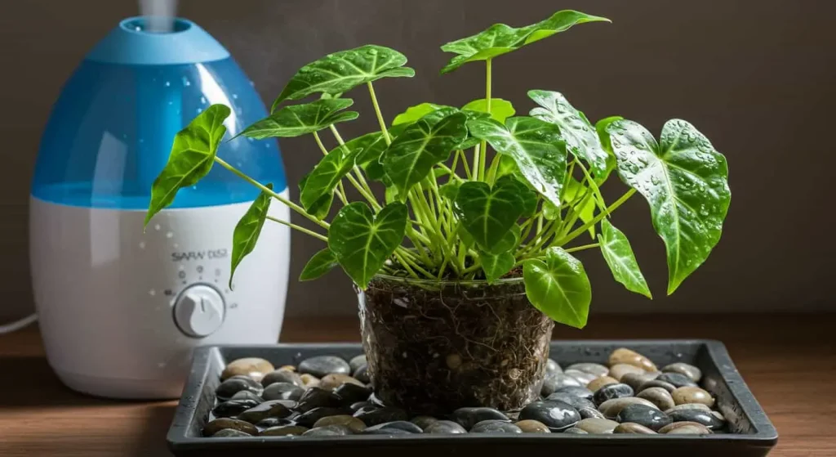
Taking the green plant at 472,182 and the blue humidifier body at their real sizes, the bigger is the green plant.
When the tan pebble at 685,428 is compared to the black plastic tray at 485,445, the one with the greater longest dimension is the black plastic tray.
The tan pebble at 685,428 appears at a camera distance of 103 cm.
